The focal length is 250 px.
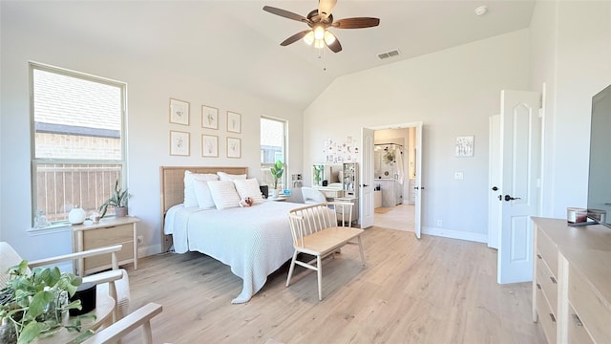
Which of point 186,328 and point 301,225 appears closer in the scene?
point 186,328

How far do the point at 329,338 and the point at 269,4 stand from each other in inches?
143

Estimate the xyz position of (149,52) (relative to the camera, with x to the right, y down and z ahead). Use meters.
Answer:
(-2.08, -1.60, 3.29)

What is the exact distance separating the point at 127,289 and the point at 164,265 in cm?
169

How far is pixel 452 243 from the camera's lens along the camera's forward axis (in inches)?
162

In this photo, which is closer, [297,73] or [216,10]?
[216,10]

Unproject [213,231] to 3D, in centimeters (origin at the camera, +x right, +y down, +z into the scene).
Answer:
(-103, 67, 276)

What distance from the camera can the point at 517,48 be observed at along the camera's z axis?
3797 mm

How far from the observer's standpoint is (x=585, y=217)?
181 cm

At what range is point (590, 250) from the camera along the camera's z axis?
4.17 feet

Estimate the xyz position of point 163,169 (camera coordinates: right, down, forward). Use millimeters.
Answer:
(-2082, -35, 3631)

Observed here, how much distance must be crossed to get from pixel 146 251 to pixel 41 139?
1.79m

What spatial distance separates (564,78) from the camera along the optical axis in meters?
2.21

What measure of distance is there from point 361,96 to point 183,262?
457 cm

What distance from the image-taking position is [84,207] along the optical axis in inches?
120

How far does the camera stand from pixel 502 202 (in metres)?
2.69

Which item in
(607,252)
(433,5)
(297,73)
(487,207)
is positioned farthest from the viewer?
(297,73)

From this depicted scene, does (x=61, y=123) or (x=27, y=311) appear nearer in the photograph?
(x=27, y=311)

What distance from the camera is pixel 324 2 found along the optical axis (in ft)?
7.54

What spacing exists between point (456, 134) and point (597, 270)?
3.81 m

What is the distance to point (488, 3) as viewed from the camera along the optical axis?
123 inches

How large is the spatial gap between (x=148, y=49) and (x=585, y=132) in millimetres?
4796

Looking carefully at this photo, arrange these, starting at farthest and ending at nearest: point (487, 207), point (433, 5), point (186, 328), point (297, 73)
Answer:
1. point (297, 73)
2. point (487, 207)
3. point (433, 5)
4. point (186, 328)
